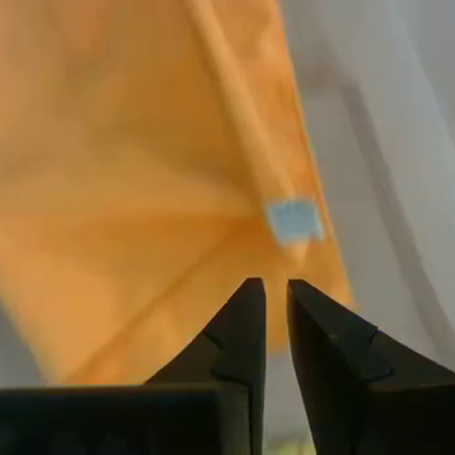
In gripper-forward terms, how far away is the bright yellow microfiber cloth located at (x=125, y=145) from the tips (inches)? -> The axial distance from the jaws to the bright yellow microfiber cloth located at (x=125, y=145) is 5 in.
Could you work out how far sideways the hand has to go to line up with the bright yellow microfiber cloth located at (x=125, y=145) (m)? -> Compared with the fingertips, the bright yellow microfiber cloth located at (x=125, y=145) sits off to the side by 0.08 m to the left.
